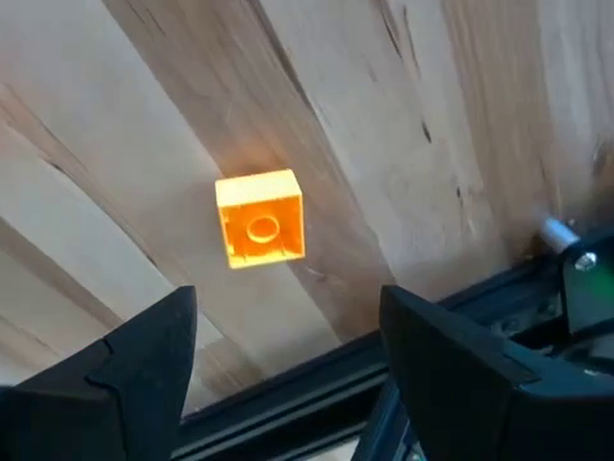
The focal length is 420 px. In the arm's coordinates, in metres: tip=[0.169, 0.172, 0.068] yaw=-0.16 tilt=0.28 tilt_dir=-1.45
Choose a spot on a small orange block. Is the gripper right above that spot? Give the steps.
Small orange block: at (259, 197)
Spot straight below the gripper: (269, 186)
Gap right in the picture ≈ -0.004 m
Gap up in the picture ≈ -0.002 m
Picture right, in the arm's axes = (cos(yaw), sin(yaw)) = (cos(-0.16), sin(-0.16)) = (0.987, -0.159)
Picture up, in the arm's axes = (-sin(yaw), cos(yaw)) = (0.159, 0.987)
Move = gap right · picture right + gap up · picture up = -0.004 · (0.987, -0.159) + (-0.002) · (0.159, 0.987) = (-0.004, -0.001) m
Goal = tip + move = (0.169, 0.172) + (-0.004, -0.001) = (0.165, 0.171) m
Distance to move = √((-0.004)² + (-0.001)²) = 0.004 m
Lined up (within 0.02 m)? 0.004 < 0.02, so yes
